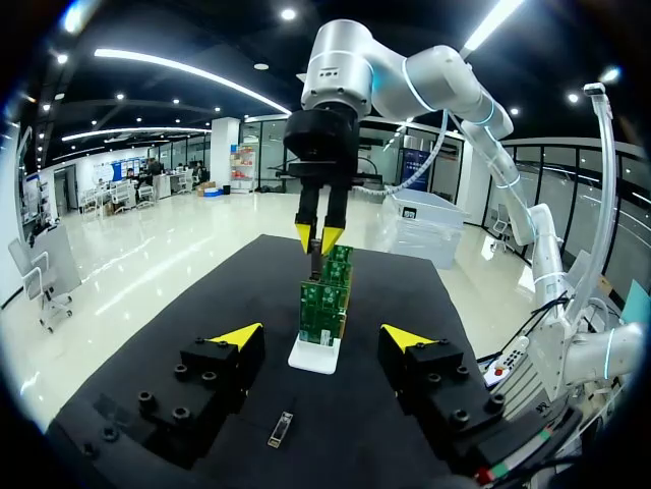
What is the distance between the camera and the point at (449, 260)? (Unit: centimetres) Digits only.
232.4
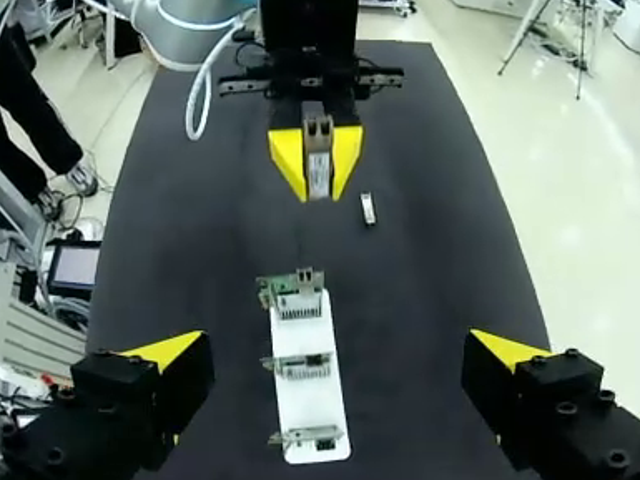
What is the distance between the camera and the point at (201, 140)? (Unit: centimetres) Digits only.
60.4
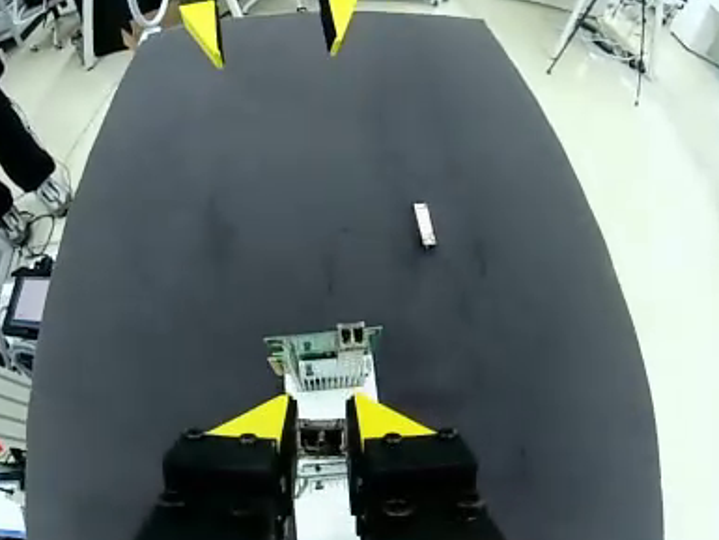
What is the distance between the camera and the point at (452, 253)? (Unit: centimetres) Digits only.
41.0
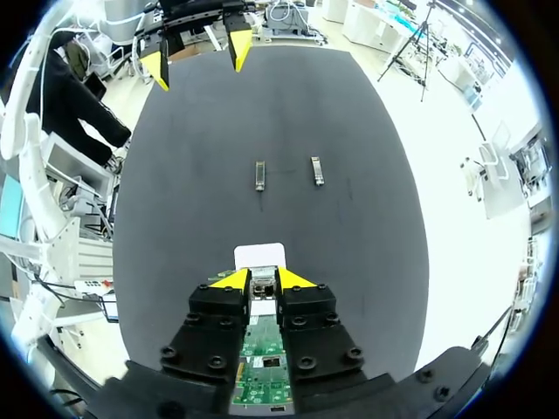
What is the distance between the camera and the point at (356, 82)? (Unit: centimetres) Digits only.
40.2
